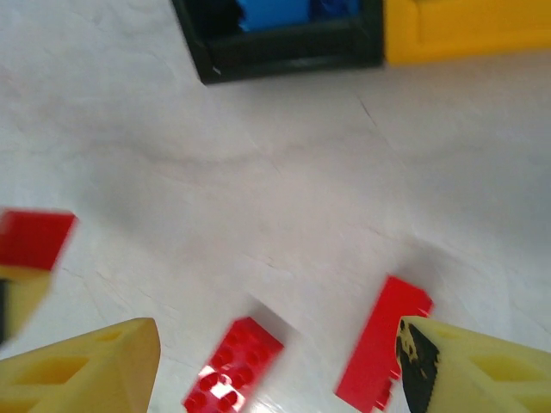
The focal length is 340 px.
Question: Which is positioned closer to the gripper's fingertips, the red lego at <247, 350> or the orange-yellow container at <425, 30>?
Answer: the red lego

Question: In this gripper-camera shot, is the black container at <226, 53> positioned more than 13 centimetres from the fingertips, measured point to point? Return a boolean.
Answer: true

